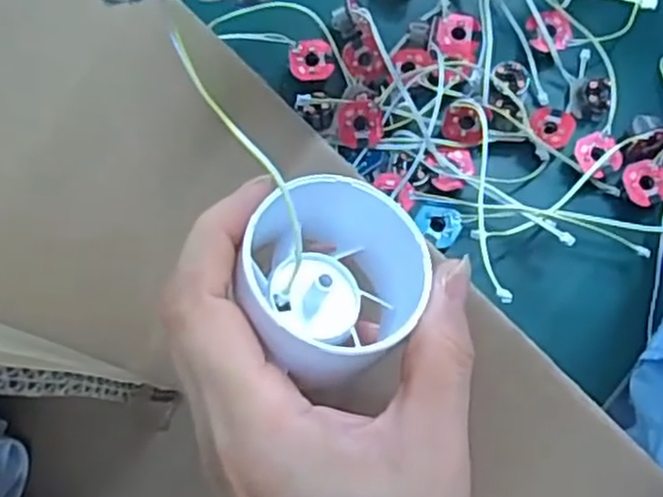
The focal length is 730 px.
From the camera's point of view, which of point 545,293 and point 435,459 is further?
point 545,293

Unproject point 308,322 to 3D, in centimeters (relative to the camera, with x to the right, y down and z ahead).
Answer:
(-0.6, 2.1, 20.4)

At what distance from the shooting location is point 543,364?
0.228m

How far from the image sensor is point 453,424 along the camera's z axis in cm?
17.8

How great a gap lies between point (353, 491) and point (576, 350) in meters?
0.177

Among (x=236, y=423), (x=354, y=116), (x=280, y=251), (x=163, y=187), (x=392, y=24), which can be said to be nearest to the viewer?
(x=236, y=423)

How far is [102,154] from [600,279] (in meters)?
0.211

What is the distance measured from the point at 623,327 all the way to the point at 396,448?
0.174 meters

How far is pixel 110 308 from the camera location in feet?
0.869

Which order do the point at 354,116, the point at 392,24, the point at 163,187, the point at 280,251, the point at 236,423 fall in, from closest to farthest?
the point at 236,423
the point at 280,251
the point at 163,187
the point at 354,116
the point at 392,24

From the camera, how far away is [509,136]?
1.044 feet

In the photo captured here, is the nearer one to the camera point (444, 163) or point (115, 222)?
point (115, 222)

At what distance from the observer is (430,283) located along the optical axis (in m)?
0.189

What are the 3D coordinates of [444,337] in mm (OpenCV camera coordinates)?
(28, 22, 183)

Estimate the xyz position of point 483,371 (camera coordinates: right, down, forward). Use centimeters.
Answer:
(4.8, 3.9, 23.1)

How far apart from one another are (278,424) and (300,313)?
0.143ft

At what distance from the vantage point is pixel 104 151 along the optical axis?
26.3 centimetres

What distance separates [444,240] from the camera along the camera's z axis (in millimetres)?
305

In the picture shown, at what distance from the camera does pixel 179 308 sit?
171 millimetres

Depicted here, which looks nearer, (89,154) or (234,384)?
(234,384)

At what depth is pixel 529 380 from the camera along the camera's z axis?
229 millimetres

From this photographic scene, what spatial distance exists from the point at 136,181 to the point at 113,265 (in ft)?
0.103
